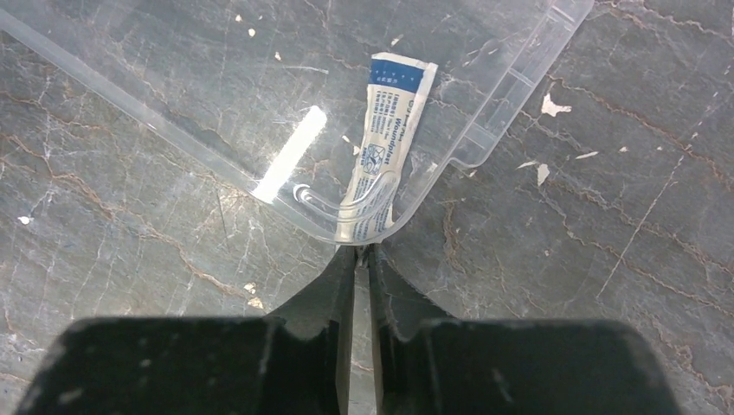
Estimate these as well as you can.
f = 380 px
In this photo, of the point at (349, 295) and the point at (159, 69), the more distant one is the point at (159, 69).
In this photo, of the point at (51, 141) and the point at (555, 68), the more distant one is the point at (51, 141).
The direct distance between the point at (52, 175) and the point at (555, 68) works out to 0.21 m.
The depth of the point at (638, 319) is 0.15 m.
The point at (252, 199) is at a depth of 0.15 m.
